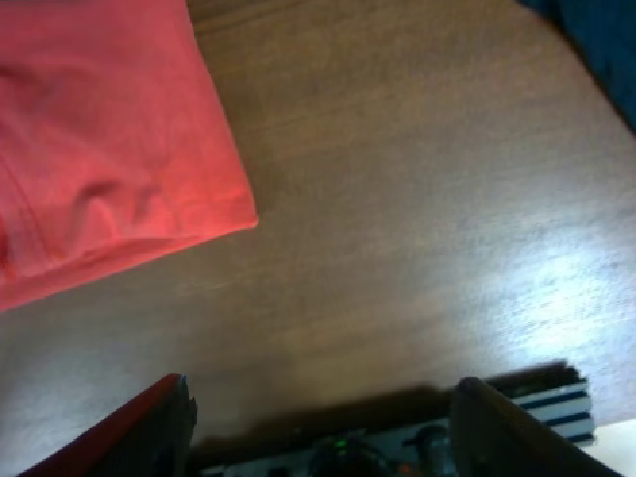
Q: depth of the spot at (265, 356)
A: From the lens, the spot at (265, 356) is about 14.2 in away.
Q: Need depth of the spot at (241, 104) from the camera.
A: The estimated depth of the spot at (241, 104) from the camera is 12.4 in.
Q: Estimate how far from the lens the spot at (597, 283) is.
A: Seen from the camera, the spot at (597, 283) lies at a depth of 13.4 in.
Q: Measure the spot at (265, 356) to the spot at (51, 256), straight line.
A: Between the spot at (265, 356) and the spot at (51, 256), the distance is 6.9 in.
